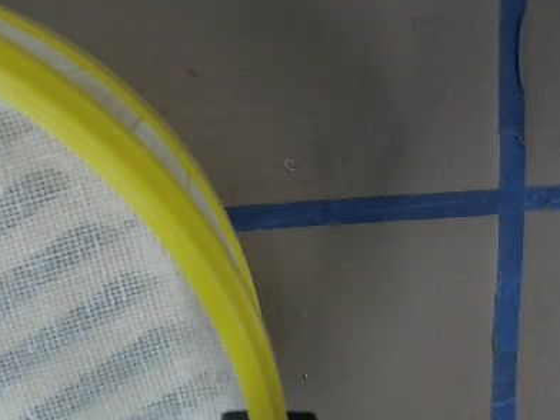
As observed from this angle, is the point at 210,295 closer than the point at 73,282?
Yes

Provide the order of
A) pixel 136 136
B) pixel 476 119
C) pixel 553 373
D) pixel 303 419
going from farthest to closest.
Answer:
pixel 553 373 → pixel 476 119 → pixel 303 419 → pixel 136 136

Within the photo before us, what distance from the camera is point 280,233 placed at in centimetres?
25.9

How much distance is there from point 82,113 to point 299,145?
0.15m

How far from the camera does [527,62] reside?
256mm

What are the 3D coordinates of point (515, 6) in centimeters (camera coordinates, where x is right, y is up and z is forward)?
(8.5, 7.4, 25.1)

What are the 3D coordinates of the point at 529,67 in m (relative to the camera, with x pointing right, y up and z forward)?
(0.092, 0.053, 0.257)

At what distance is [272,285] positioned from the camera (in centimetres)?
26.2

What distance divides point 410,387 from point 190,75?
15.4 centimetres

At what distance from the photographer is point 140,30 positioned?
237mm

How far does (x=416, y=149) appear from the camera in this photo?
0.26 m

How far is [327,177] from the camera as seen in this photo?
0.26 m

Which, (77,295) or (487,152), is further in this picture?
(487,152)

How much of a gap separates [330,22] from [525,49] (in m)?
0.07

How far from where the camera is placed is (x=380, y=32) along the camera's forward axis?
0.812 ft

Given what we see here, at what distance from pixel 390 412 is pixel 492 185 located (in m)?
0.10

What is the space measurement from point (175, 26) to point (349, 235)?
103 millimetres

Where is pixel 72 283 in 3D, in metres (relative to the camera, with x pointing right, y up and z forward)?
(-0.050, -0.018, 0.155)

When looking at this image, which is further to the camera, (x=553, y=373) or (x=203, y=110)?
(x=553, y=373)

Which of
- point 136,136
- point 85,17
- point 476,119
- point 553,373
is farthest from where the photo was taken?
point 553,373

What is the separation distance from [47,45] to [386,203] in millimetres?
164

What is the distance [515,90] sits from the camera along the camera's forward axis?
258mm

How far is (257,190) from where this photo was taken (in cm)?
25.4
